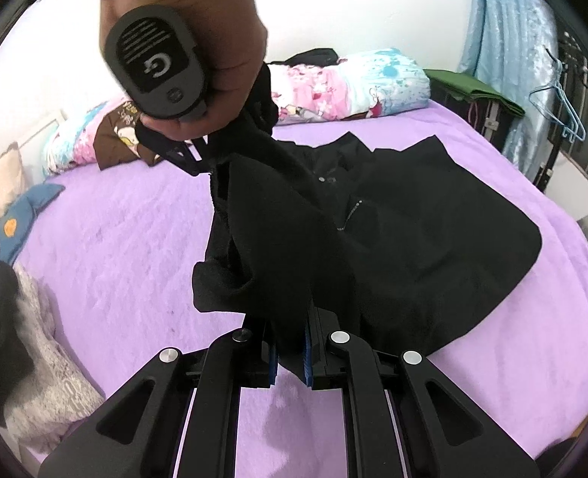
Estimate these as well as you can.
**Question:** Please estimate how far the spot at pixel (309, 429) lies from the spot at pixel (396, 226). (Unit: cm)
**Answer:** 29.0 cm

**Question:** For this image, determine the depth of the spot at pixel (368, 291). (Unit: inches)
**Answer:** 10.1 in

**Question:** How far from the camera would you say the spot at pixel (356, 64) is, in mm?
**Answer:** 691 mm

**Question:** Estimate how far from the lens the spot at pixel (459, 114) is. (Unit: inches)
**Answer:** 26.4 in

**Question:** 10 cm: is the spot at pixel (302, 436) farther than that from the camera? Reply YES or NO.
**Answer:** YES

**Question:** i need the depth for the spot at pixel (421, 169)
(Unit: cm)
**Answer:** 37.0 cm

